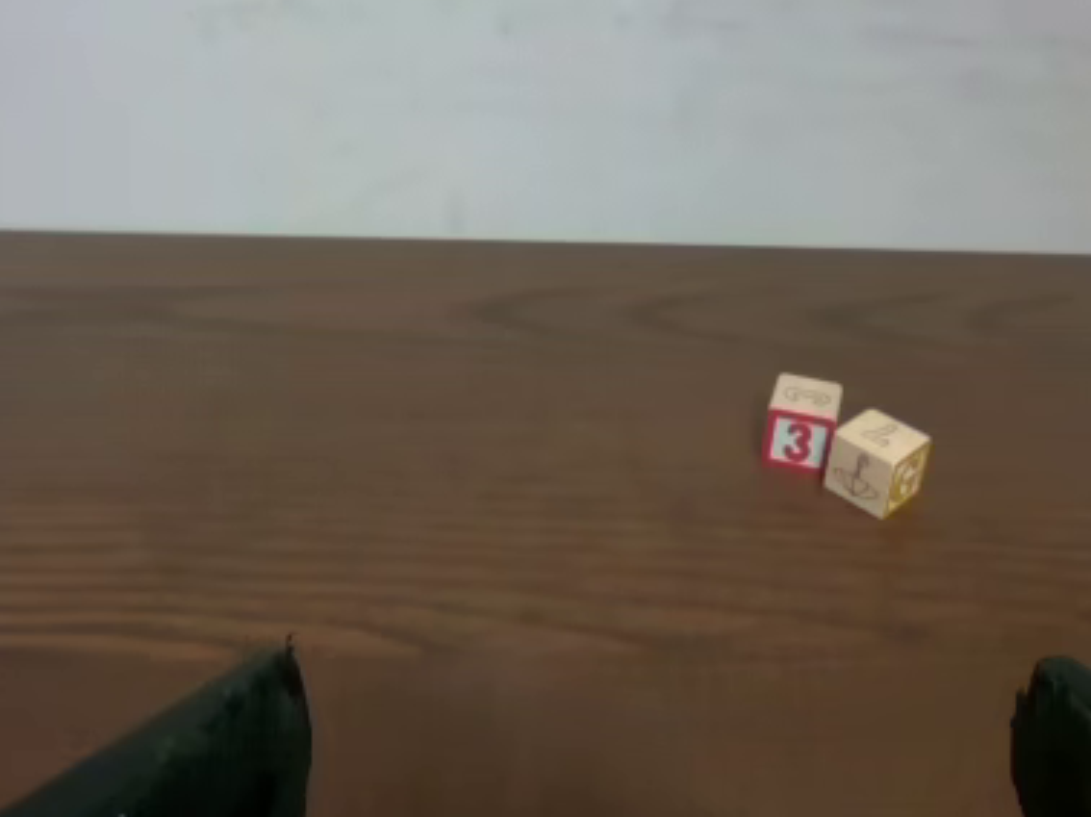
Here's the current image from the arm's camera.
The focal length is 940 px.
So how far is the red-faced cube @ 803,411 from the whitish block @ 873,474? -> 4.0 centimeters
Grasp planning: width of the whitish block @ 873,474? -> 3.9 centimeters
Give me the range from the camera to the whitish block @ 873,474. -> 38.3 centimeters
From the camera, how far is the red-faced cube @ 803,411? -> 40.1 centimeters
